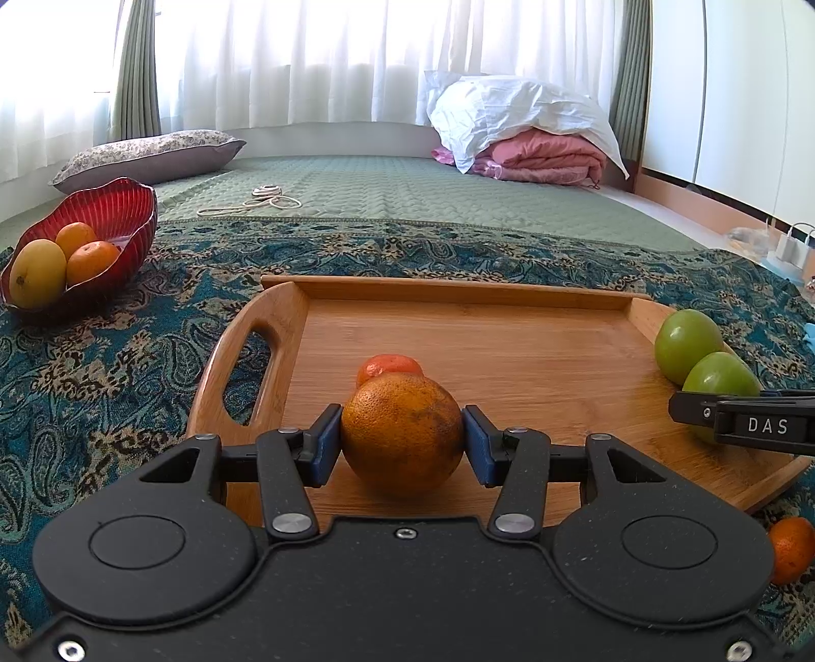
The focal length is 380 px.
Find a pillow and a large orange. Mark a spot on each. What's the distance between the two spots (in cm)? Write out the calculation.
Pillow: at (148, 156), depth ≈ 90.8 cm
Large orange: at (403, 433), depth ≈ 12.7 cm
Gap across the image ≈ 97.6 cm
Depth gap = 90.8 - 12.7 = 78.1 cm
Total distance = √(gap across the image² + depth gap²) = √(97.6² + 78.1²) = 125.0 cm
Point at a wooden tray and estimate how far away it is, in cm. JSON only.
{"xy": [510, 326], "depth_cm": 29.5}
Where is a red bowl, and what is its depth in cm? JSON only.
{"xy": [117, 214], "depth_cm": 36.4}
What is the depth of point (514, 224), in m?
0.652
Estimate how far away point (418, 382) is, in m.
0.143
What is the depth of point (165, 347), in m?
0.231
